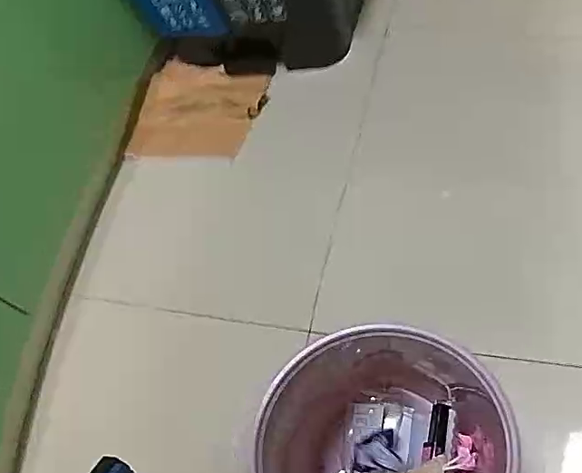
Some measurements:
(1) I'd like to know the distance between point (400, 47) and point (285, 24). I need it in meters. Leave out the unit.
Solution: 0.216
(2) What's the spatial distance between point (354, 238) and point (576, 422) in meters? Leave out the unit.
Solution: 0.407
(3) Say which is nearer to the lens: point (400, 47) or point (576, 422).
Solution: point (576, 422)
